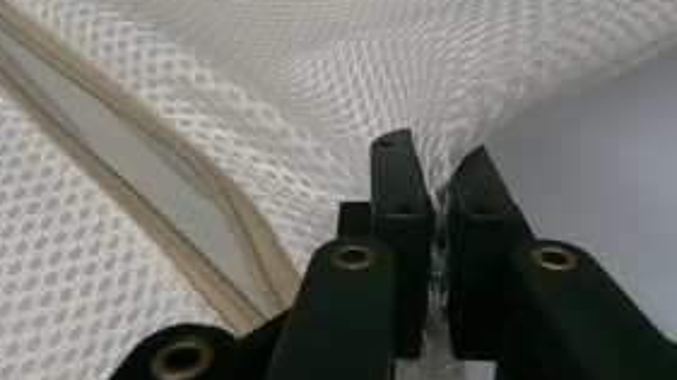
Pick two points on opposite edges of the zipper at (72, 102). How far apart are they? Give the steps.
Physical size ≈ 2.3 cm
Opposite edges: (45, 130), (102, 74)
Size in the image = √((102 - 45)² + (130 - 74)²) = 80 px
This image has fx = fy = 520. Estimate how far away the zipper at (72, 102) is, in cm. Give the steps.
Depth = focal length × physical size / size in the image = 520 × 2.3 / 80 = 14.9 cm
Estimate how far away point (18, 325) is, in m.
0.115
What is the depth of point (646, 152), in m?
0.190
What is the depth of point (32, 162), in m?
0.141
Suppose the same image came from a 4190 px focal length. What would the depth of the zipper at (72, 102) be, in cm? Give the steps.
Depth = focal length × physical size / size in the image = 4190 × 2.3 / 80 = 120.5 cm
